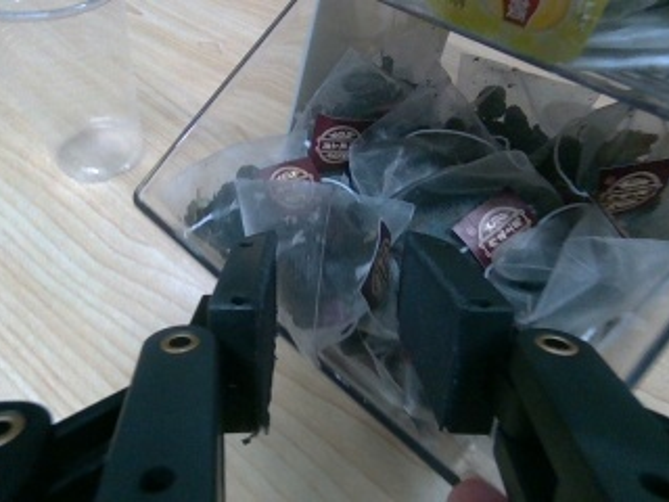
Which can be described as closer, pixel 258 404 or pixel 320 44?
pixel 258 404

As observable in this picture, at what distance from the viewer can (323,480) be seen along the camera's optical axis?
16.2 centimetres

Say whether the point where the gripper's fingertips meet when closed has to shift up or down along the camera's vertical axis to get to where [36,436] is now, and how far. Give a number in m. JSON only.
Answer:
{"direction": "down", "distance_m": 0.016}

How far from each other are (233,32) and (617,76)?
1.052 ft

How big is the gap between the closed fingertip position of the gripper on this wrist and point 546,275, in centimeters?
5.4

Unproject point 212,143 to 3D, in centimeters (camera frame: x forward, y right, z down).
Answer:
(26.4, -7.3, -6.4)

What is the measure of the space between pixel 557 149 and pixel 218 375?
0.123 m

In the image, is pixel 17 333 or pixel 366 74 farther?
pixel 17 333

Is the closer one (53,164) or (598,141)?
(598,141)

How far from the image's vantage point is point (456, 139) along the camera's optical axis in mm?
141

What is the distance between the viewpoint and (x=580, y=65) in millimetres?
89

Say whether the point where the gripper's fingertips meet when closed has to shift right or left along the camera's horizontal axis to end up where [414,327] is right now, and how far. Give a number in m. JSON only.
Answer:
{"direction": "right", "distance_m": 0.017}

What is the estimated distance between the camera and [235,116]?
0.924 feet

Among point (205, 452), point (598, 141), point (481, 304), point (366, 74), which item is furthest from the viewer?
point (366, 74)

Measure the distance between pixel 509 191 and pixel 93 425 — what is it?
0.117 m

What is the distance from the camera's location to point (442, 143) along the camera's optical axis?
0.140m

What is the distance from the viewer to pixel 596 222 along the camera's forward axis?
11.4cm

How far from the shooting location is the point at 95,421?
0.062 metres

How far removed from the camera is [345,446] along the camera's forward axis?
170mm

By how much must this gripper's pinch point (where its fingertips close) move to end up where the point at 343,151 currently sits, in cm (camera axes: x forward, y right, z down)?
(3.7, 0.4, -3.9)

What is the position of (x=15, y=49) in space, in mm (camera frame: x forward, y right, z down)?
(165, -124, -79)

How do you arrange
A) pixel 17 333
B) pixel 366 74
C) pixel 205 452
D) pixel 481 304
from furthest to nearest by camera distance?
pixel 17 333 → pixel 366 74 → pixel 481 304 → pixel 205 452

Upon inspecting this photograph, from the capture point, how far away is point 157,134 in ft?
0.860

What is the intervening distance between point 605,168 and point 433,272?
0.072 meters

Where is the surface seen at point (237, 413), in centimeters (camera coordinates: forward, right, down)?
(7.8, -1.7, 2.8)

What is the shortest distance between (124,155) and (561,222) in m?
0.208
